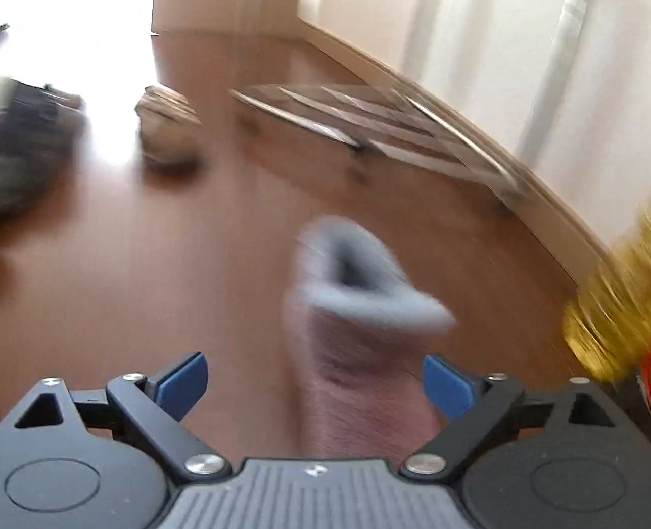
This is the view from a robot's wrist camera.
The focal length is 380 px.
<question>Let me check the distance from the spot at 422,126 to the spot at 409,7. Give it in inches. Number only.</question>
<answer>13.3</answer>
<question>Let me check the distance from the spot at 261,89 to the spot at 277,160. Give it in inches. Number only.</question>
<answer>13.6</answer>
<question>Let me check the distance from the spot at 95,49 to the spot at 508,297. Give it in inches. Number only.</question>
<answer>59.3</answer>
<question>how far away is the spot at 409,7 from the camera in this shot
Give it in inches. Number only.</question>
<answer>30.1</answer>
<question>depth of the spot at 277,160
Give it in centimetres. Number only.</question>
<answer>56.5</answer>
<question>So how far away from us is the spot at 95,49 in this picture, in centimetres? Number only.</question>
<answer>103.6</answer>
